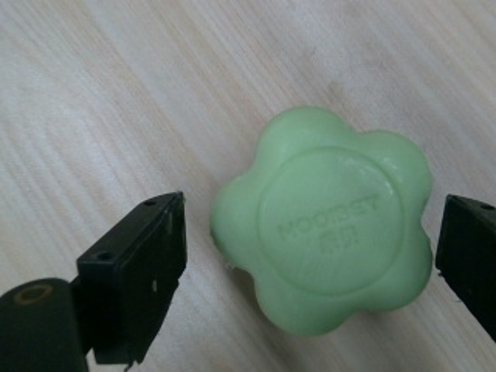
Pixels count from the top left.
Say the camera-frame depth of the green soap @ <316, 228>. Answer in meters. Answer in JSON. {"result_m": 0.088}
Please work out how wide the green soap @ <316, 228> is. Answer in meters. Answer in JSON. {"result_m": 0.057}
